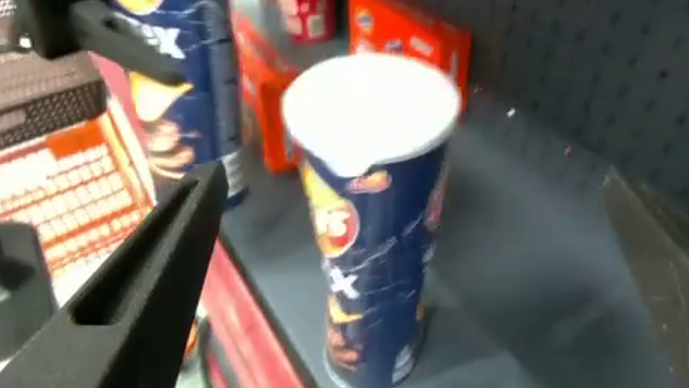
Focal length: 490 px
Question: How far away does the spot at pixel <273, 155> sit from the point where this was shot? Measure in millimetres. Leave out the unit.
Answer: 468

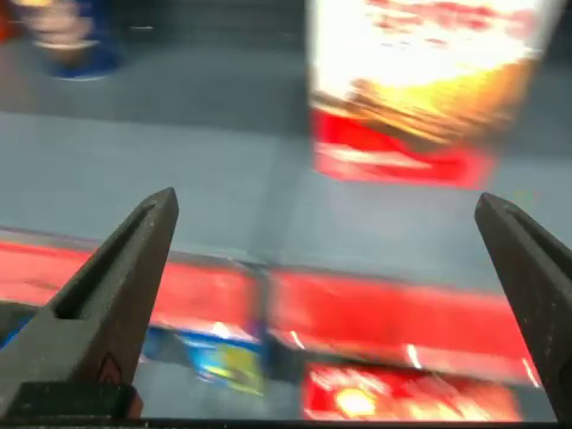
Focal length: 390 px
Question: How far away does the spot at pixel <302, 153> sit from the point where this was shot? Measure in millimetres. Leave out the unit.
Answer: 285

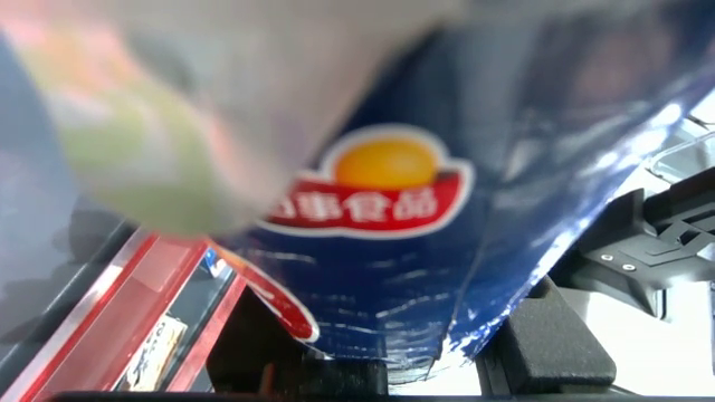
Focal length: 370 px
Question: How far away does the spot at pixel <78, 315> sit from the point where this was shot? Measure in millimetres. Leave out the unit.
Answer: 143

